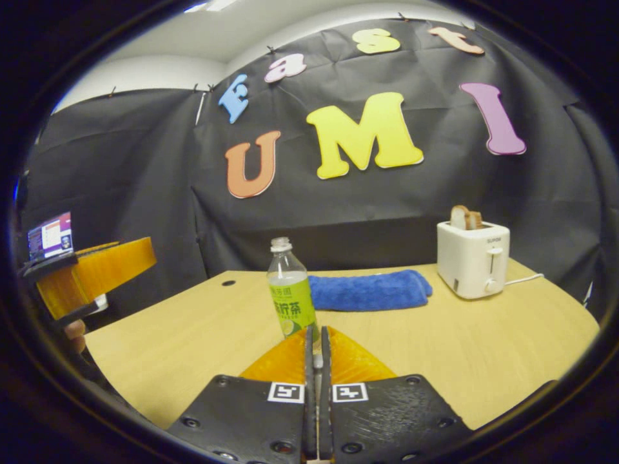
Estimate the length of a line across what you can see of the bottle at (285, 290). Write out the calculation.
Physical size ≈ 5.3 cm
Edge pixels: (271, 293), (308, 286)
Size in the image = √((308 - 271)² + (293 - 286)²) = 38 px
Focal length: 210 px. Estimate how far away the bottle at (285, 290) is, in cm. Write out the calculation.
Distance from the camera = focal length · physical size / size in the image = 210 · 5.3 / 38 = 29.3 cm
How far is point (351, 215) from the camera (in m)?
0.642
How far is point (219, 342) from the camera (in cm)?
32.7
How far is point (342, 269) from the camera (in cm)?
69.6
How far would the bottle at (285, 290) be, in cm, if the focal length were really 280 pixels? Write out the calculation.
Distance from the camera = focal length · physical size / size in the image = 280 · 5.3 / 38 = 39.1 cm
